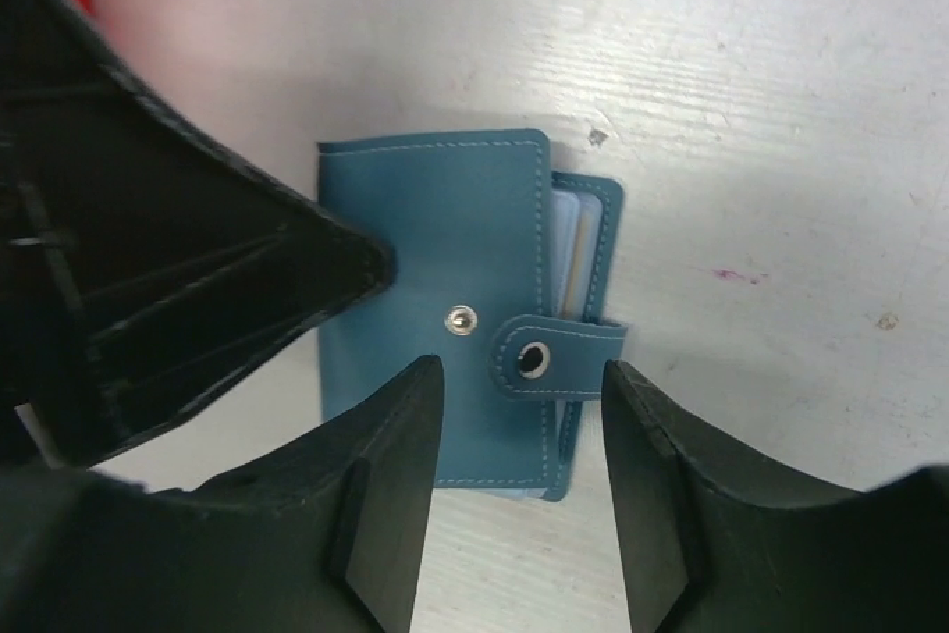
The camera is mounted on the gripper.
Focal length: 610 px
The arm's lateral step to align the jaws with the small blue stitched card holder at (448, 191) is 2.0cm left.
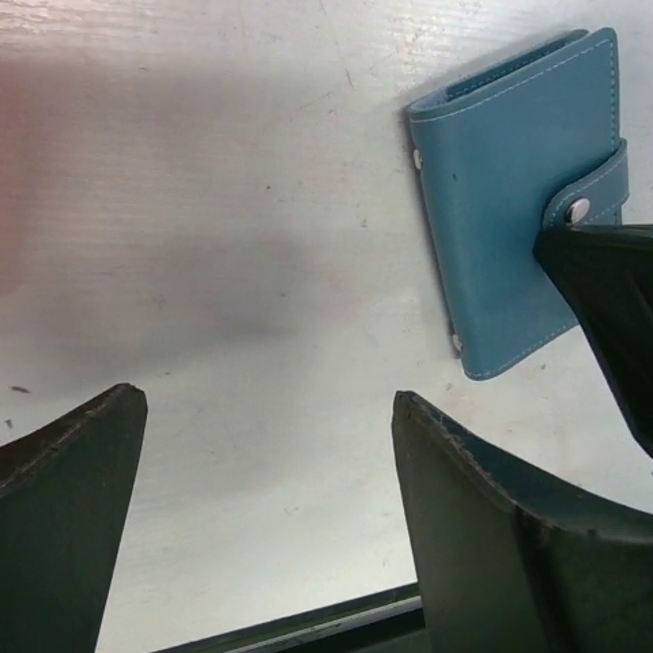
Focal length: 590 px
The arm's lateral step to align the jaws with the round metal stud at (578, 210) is 10.5cm right.
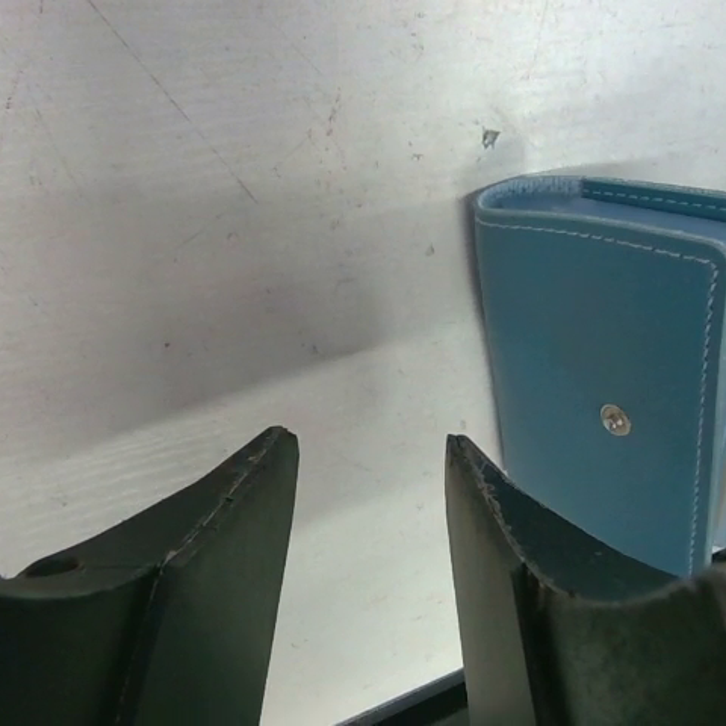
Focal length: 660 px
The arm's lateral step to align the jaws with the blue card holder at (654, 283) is 6.0cm right.
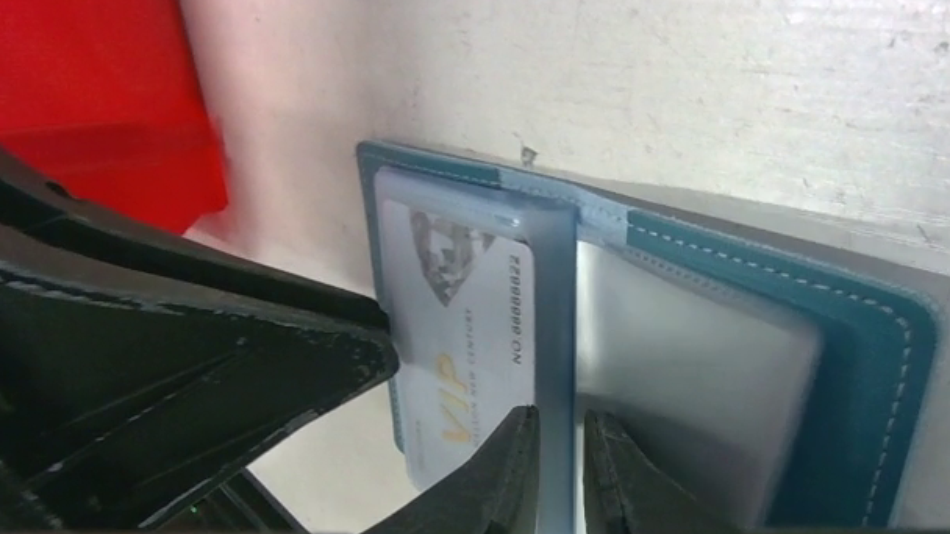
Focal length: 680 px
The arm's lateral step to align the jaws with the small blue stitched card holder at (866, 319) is 4.9cm right.
